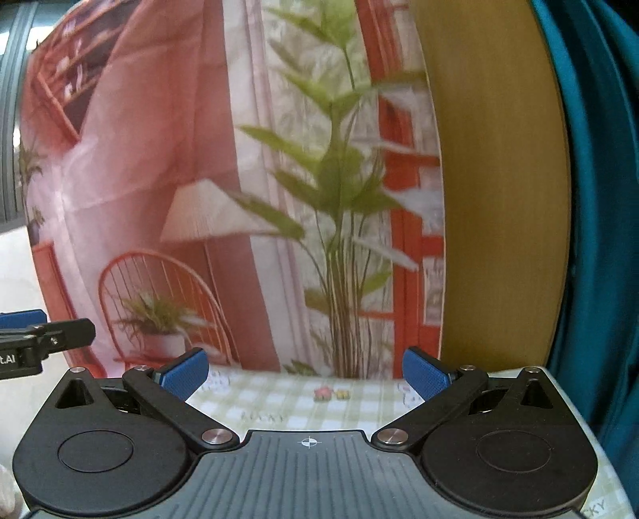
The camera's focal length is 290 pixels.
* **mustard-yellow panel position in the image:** (499, 179)
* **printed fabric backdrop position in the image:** (159, 159)
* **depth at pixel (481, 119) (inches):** 17.6
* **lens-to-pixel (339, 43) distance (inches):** 17.3
